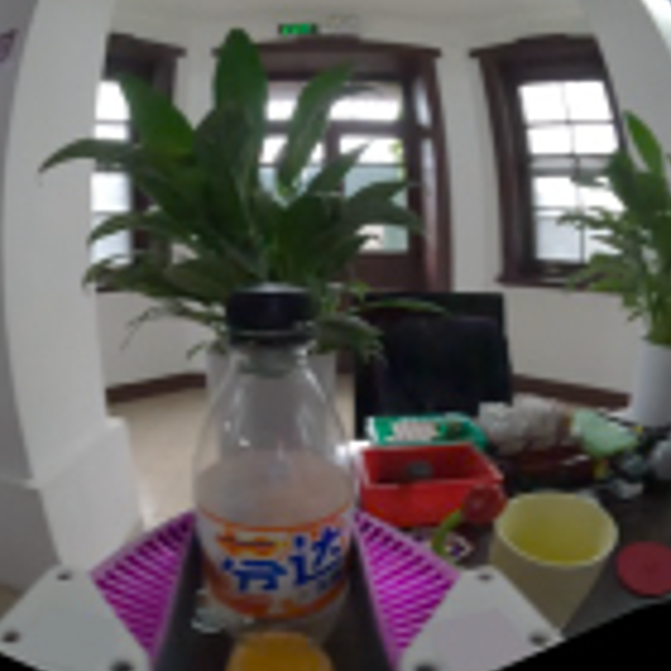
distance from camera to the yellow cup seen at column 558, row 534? 0.8 feet.
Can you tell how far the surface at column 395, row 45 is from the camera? 9.6 feet.
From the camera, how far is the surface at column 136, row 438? 7.7 feet.
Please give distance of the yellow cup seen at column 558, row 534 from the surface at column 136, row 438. 8.4 feet.
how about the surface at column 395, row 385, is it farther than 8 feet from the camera No.
